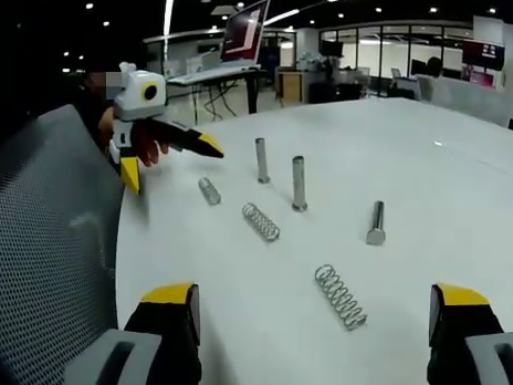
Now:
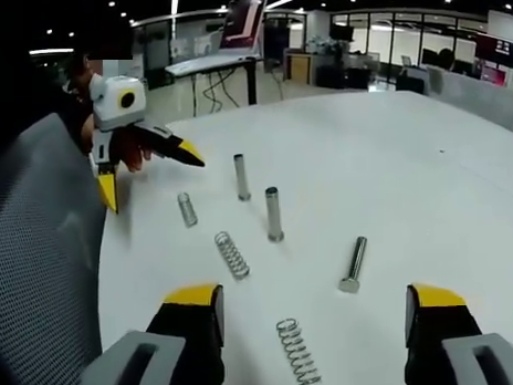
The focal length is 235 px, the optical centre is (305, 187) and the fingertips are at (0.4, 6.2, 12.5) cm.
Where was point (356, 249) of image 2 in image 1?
[377, 209]
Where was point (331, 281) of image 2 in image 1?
[357, 236]
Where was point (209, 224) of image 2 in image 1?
[231, 203]
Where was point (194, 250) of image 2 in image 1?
[219, 225]
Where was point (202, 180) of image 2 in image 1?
[220, 170]
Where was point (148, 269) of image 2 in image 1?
[172, 244]
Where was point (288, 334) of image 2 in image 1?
[326, 282]
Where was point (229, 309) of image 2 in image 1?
[263, 267]
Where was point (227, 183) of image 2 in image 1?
[245, 171]
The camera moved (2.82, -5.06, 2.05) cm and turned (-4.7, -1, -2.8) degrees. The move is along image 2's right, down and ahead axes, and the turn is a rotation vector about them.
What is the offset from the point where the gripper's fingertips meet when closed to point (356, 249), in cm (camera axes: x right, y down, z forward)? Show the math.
Match in image 1: (377, 209)
Lens distortion: small
Corrected for the turn = (377, 209) rotated by (4.7, 1, 2.8) degrees = (380, 193)
Parallax in y = 193 - 249 = -56 px
Pixels from centre = 193 - 187 = 6 px
Depth = (focal length · move down - pixels from centre · move ahead) / parallax = (235 · (-5.06) - 6 · 2.05) / (-56) = (-1189.1 - 12.3) / (-56) = -1201.4 / (-56) = 21.5 cm
Right of the camera ≈ 4.8 cm
Down from the camera ≈ 5.9 cm
Offset = (right, down, depth) - fingertips = (4.8, 5.9, 21.5) - (0.4, 6.2, 12.5) = (4.4, -0.3, 9.0) cm
If I closed now, would that point be between the fingertips? no
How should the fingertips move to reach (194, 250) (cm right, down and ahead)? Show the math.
Match in image 1: (219, 225)
Lens distortion: too large to triangulate
Estimated depth ≈ 21.6 cm
Right of the camera ≈ -11.5 cm
Down from the camera ≈ 6.5 cm
Offset = (right, down, depth) - fingertips = (-11.5, 6.5, 21.6) - (0.4, 6.2, 12.5) = (-11.9, 0.3, 9.1) cm
If I closed now, would that point be between the fingertips? no
